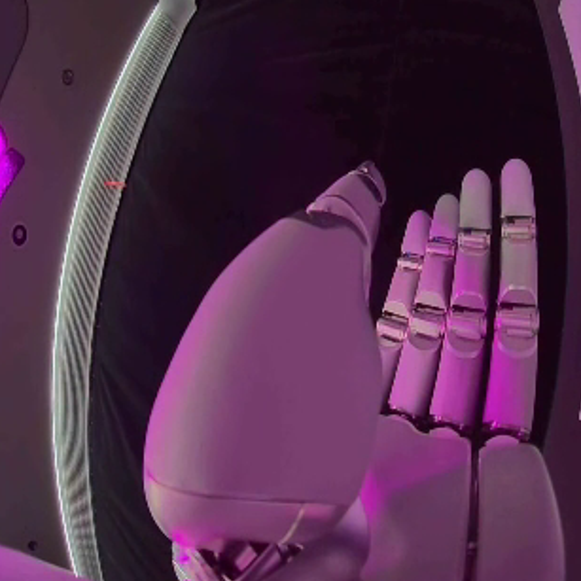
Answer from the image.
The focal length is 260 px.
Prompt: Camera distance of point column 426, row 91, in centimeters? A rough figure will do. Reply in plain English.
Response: It's roughly 48cm from the lens.

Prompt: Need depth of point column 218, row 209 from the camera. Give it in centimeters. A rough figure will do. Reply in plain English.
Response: The camera is 76cm from point column 218, row 209.

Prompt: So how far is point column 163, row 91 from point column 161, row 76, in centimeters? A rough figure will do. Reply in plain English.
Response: Around 17cm.

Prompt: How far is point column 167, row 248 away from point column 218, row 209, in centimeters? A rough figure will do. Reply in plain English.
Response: Somewhere around 25cm.

